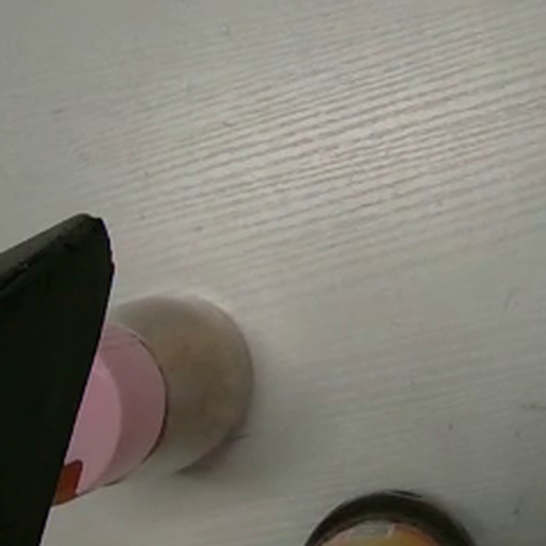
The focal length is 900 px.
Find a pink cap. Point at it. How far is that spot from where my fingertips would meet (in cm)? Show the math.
Where the fingertips would meet: at (347, 242), depth ≈ 14.9 cm
Pink cap: at (122, 409), depth ≈ 24.0 cm
Ahead = object depth − fingertip depth = 24.0 − 14.9 = 9.1 cm
Right of the fingertips ≈ -6.4 cm
Down from the fingertips ≈ 5.5 cm
Distance = √(ahead² + right² + down²) = √(9.1² + (-6.4)² + 5.5²) = 12.4 cm
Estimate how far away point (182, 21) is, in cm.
36.7
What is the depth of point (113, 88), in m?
0.366
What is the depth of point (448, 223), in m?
0.342
